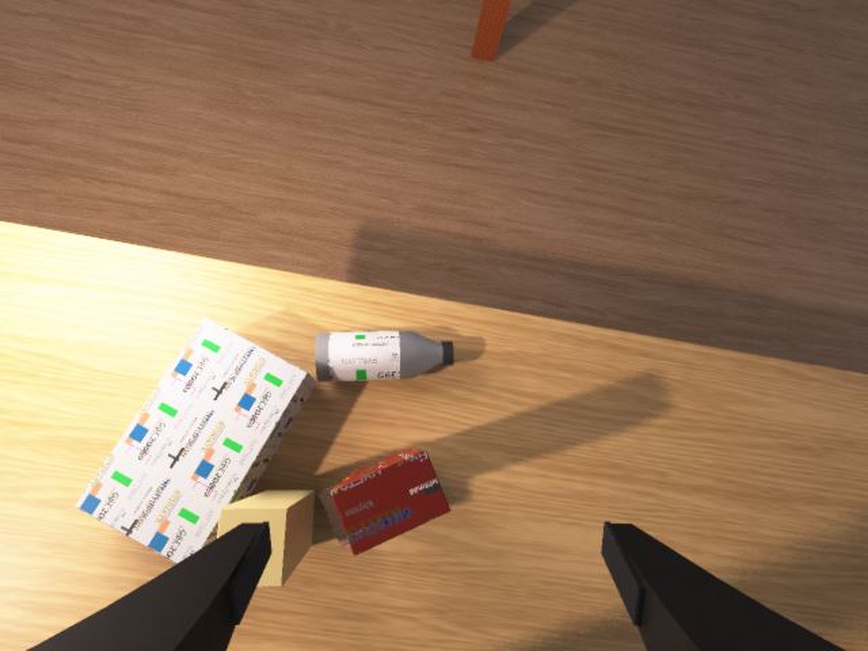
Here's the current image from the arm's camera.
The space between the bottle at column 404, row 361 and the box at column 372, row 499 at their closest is 8.0 cm.
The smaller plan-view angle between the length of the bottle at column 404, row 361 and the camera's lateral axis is 3°.
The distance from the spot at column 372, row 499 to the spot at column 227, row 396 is 25.4 cm.
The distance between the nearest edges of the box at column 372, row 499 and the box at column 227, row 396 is 9.1 cm.
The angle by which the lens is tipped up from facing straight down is 15°.
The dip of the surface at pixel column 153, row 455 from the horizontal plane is 0°.
